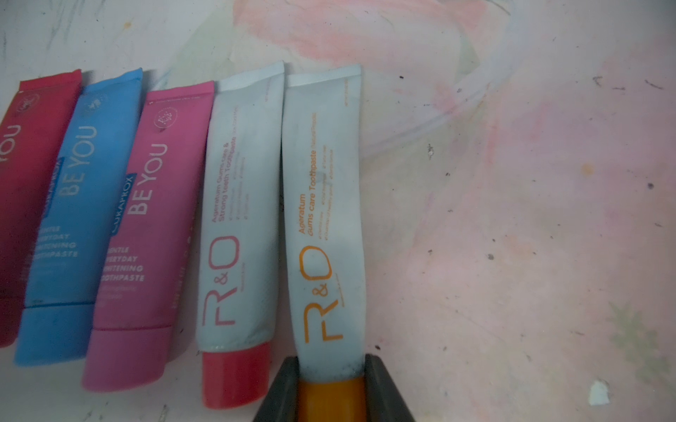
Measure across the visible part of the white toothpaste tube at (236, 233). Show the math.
Real size ~ 3.6 cm
Edge pixels: (201, 232), (277, 236)
Apparent size = sqrt((277 - 201)**2 + (236 - 232)**2) = 76 px
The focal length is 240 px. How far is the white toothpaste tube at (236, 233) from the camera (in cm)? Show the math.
Depth = focal length * real size / apparent size = 240 * 3.6 / 76 = 11.4 cm
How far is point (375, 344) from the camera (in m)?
0.119
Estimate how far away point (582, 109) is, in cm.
13.9
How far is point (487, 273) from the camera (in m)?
0.123
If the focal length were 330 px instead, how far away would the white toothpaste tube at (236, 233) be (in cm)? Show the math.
Depth = focal length * real size / apparent size = 330 * 3.6 / 76 = 15.6 cm
